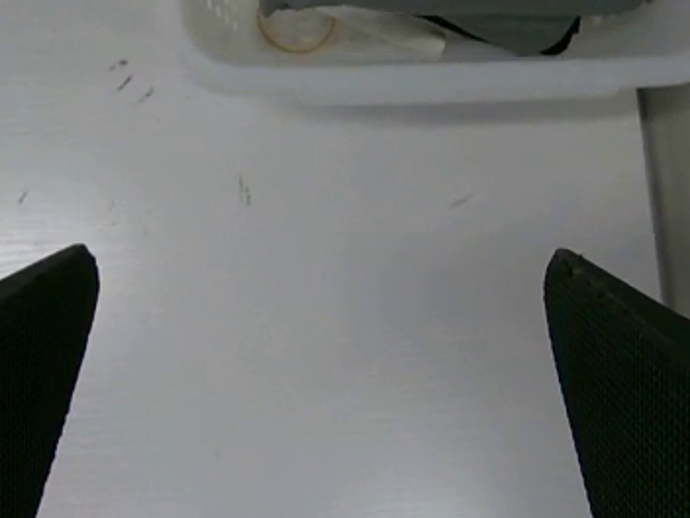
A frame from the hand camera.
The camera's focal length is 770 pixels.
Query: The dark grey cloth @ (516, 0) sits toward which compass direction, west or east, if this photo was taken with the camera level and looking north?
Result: East
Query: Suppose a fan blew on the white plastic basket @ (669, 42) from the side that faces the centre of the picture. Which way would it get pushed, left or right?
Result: Right
